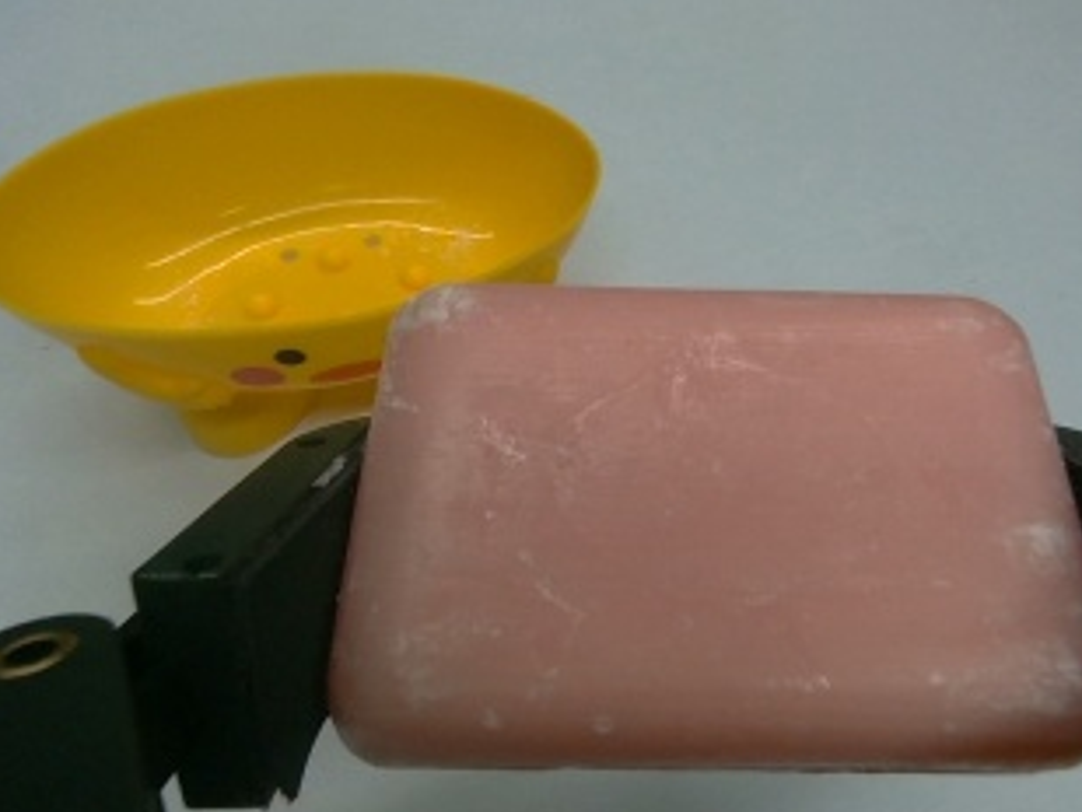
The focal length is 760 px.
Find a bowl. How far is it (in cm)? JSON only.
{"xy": [285, 243], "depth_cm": 19.0}
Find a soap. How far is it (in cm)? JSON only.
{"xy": [723, 530], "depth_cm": 7.3}
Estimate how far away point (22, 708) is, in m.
0.05
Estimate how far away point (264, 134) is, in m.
0.18
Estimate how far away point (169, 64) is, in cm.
25.7
